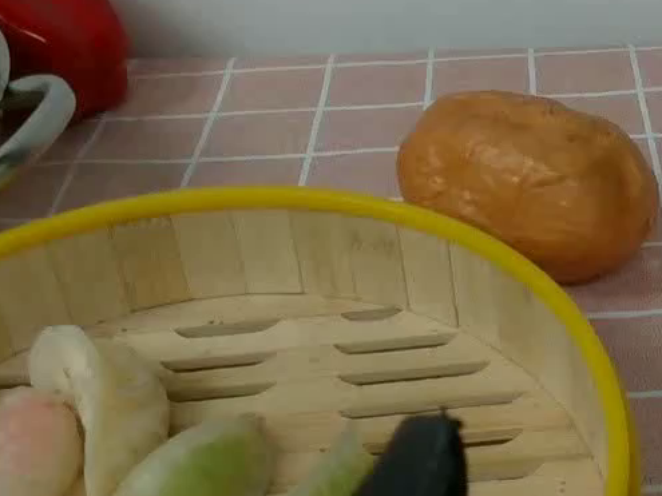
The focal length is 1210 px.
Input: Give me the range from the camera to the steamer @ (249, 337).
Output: Around 15.9 inches.
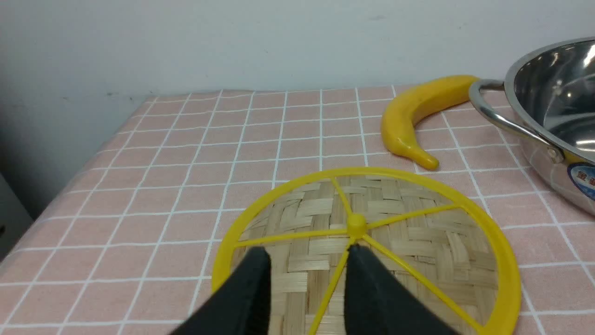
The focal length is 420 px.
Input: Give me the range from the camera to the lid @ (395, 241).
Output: Around 11.7 inches.
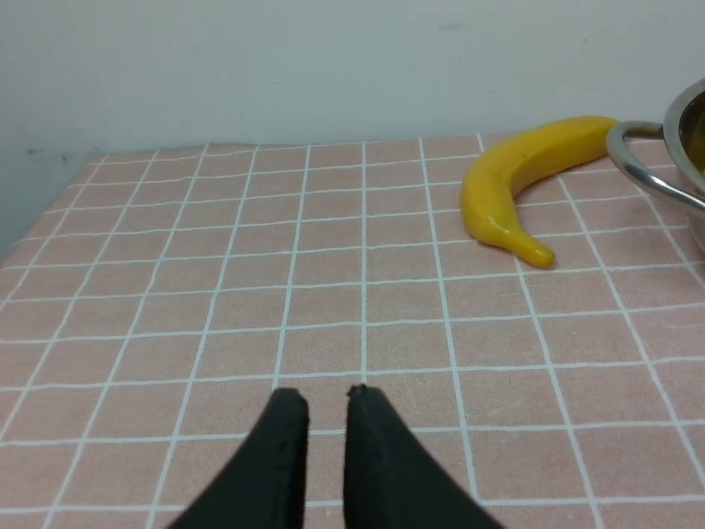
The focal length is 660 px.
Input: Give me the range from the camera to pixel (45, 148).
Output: Around 23.7 inches.
